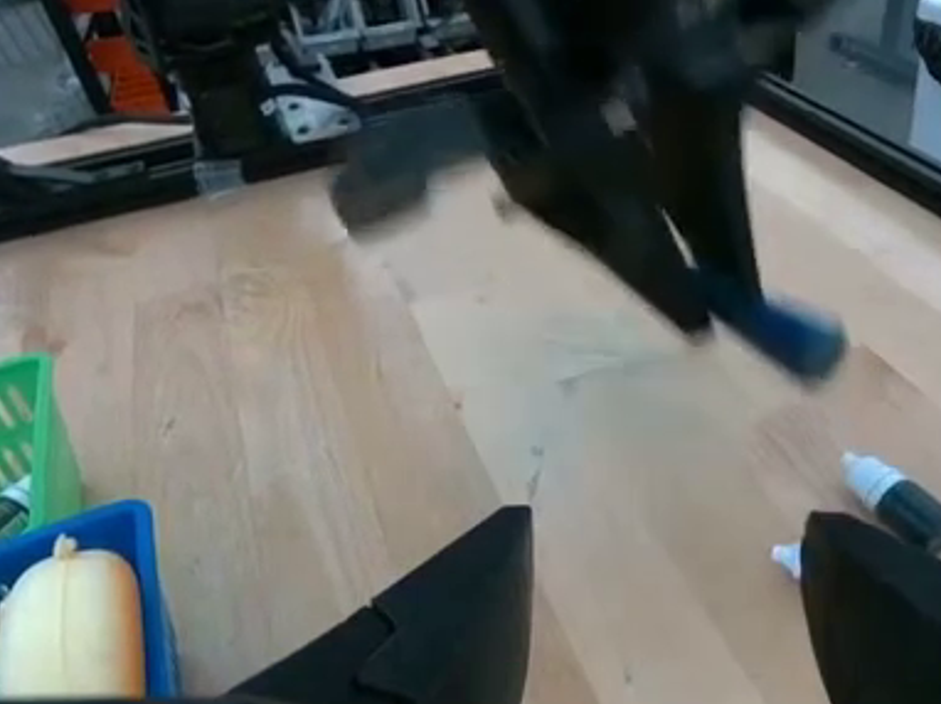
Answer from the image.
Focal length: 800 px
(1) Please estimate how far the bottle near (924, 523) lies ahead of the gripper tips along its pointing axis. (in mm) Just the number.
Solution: 149
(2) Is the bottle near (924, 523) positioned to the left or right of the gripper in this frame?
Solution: right
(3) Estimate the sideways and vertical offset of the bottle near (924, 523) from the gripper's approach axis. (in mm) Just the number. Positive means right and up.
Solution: [106, -82]
